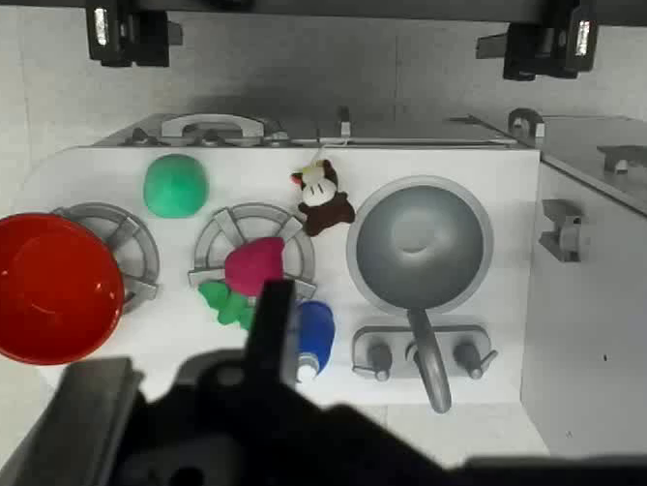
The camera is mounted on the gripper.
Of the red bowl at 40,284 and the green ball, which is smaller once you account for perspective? The green ball
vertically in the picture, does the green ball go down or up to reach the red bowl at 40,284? Down
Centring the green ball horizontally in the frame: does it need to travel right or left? Right
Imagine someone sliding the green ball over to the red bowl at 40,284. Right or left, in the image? Left
